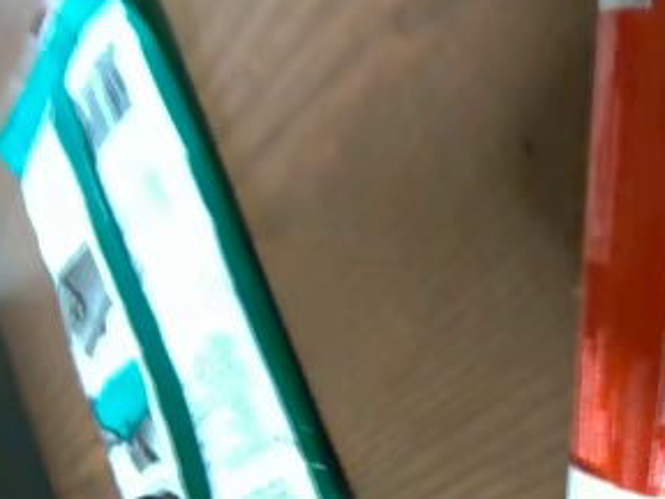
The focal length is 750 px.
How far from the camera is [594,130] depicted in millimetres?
125

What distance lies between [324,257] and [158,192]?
0.240ft

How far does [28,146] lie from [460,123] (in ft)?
0.774

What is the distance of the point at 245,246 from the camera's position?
0.240 metres

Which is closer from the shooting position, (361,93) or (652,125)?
(652,125)

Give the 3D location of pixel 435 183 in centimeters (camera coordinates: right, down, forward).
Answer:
(2.4, -1.5, 17.2)

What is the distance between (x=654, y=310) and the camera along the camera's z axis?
121 millimetres

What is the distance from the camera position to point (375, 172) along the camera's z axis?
189mm

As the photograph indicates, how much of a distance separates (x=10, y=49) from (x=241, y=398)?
0.234m

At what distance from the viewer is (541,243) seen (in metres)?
0.150

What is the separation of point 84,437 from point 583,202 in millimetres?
302

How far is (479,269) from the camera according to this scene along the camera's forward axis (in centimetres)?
16.4

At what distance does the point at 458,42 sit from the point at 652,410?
0.087 m

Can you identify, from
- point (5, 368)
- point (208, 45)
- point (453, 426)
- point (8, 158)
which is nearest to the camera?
point (453, 426)

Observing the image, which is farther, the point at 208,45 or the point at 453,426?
the point at 208,45

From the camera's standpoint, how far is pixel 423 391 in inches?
7.23

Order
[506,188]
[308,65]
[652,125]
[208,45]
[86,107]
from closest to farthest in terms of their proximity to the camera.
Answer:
[652,125] → [506,188] → [308,65] → [208,45] → [86,107]

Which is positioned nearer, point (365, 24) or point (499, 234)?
point (499, 234)

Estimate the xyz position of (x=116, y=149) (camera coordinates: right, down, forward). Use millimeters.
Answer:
(-70, -33, 274)

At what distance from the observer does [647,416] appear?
0.124 meters

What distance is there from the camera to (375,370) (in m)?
0.198

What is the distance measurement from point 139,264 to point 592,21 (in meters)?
0.183

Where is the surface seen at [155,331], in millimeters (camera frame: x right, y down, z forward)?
(-58, 28, 272)
